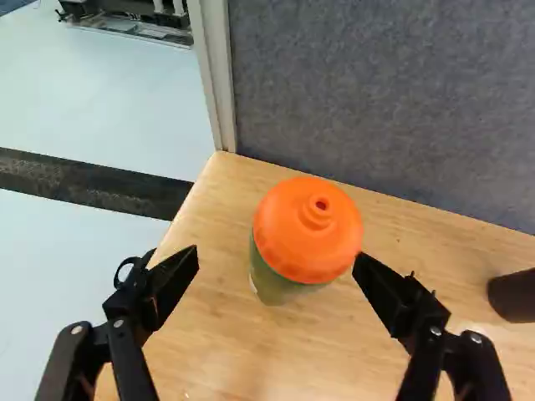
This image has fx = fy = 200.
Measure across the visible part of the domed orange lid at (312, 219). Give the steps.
Actual size ≈ 6.6 cm
Endpoints: (281, 274), (333, 185)
Size in the image = sqrt((333 - 281)^2 + (274 - 185)^2) = 103 px
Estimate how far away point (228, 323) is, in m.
0.266
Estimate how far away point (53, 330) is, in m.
0.787
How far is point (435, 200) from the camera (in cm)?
41.3
